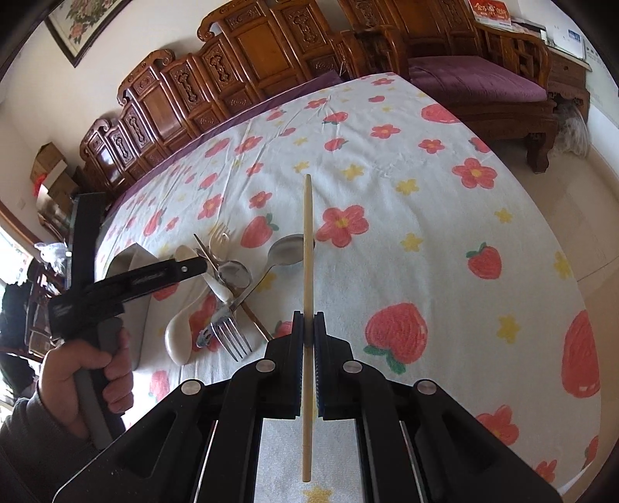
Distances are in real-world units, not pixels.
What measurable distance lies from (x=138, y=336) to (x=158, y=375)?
79 mm

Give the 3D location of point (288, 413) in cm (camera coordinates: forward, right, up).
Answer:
(6.6, -0.7, -4.9)

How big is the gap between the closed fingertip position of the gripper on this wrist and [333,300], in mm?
79

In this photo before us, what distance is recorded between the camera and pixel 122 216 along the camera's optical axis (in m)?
0.663

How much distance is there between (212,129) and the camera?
42.27 inches

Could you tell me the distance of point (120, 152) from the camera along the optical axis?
1186 mm

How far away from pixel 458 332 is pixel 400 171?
19.1 cm

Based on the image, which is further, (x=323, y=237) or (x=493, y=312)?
(x=323, y=237)

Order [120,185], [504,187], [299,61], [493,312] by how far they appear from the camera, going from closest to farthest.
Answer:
[493,312] < [504,187] < [299,61] < [120,185]

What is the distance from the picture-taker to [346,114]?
37.7cm

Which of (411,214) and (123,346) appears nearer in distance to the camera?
(123,346)

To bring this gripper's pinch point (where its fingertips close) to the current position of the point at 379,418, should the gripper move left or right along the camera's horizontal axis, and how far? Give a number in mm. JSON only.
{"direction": "right", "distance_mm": 19}

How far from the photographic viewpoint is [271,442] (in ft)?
0.510

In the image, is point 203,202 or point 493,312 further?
point 203,202

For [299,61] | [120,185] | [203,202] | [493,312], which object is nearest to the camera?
[493,312]

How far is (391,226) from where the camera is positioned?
220 mm

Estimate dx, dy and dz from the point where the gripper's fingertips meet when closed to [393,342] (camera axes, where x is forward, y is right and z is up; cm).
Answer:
(3.8, 6.4, -2.6)

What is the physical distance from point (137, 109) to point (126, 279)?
1605 mm

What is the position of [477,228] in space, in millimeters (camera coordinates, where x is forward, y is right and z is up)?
(182, 159, 31)

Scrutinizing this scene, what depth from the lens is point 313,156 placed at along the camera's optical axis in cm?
33.3

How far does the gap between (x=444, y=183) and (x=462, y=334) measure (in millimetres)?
162

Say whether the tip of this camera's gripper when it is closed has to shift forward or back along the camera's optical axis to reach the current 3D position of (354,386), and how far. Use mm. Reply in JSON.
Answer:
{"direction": "back", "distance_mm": 57}

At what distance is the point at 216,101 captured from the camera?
1.013 m

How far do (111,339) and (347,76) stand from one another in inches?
43.55

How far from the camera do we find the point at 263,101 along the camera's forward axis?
102.9 cm

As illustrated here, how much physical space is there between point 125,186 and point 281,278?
1894mm

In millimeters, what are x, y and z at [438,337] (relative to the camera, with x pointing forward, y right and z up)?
(154, 98, -58)
